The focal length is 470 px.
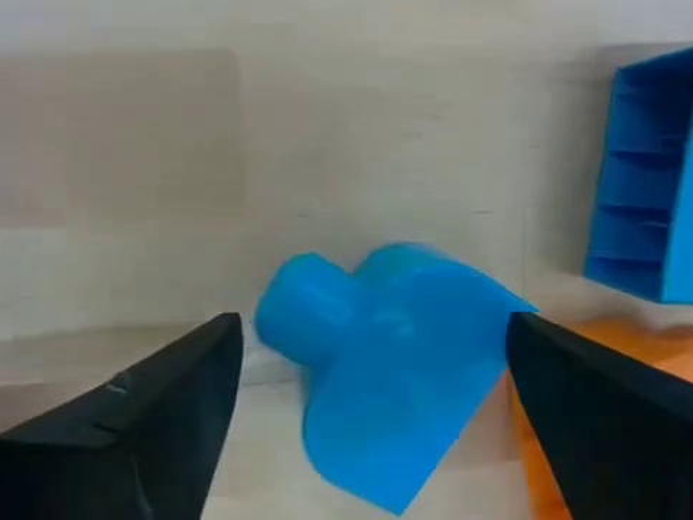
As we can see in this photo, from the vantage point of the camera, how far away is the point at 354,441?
0.113 m

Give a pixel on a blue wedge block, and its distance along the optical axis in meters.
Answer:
[386,367], 0.111 meters

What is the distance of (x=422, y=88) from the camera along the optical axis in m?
0.126

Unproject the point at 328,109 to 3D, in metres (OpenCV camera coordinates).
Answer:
(-0.005, -0.040, 0.124)

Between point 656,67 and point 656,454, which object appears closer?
point 656,454

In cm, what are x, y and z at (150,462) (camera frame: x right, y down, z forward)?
(-2.6, 2.7, 6.3)

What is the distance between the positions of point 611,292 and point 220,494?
0.445 feet

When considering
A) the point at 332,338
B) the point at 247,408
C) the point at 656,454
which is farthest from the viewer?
the point at 247,408

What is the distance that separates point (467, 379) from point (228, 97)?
9.2 cm

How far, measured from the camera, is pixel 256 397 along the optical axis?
0.137 meters

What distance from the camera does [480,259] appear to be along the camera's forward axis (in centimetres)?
13.9

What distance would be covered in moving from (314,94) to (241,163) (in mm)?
26

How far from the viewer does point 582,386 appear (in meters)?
0.080

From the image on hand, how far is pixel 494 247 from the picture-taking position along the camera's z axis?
139 millimetres

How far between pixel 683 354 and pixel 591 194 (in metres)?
0.051

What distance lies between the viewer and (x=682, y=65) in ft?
0.378

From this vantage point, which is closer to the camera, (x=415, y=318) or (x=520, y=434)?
(x=415, y=318)

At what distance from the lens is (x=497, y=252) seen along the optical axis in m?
0.139
